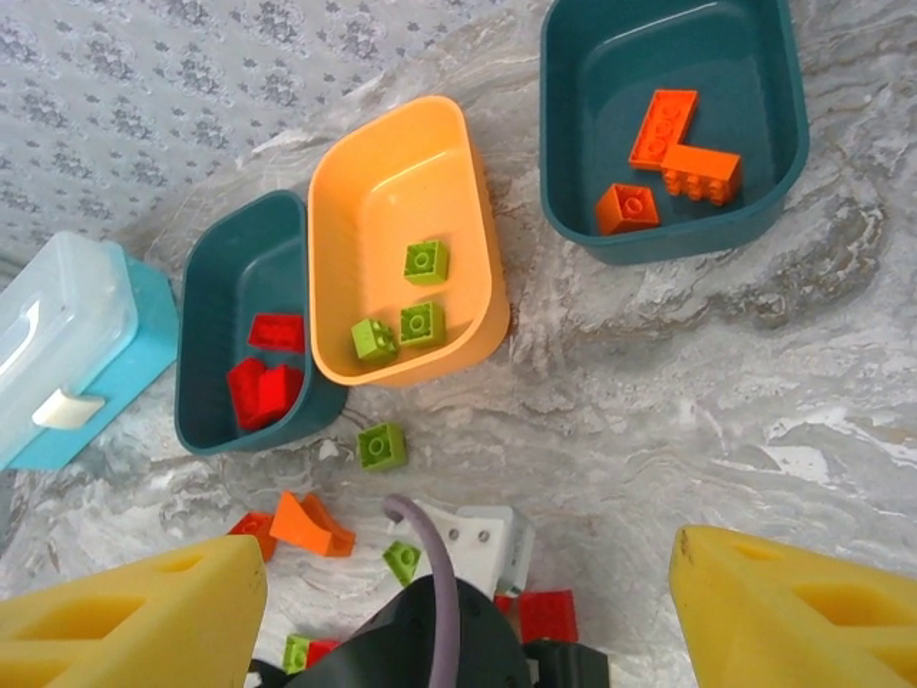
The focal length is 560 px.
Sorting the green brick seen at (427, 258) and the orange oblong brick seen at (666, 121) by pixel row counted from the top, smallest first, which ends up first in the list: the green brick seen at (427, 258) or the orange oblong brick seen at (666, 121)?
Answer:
The orange oblong brick.
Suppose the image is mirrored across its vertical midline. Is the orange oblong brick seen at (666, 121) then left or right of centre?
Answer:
Left.
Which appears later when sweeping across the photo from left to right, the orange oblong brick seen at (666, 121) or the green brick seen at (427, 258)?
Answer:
The orange oblong brick.
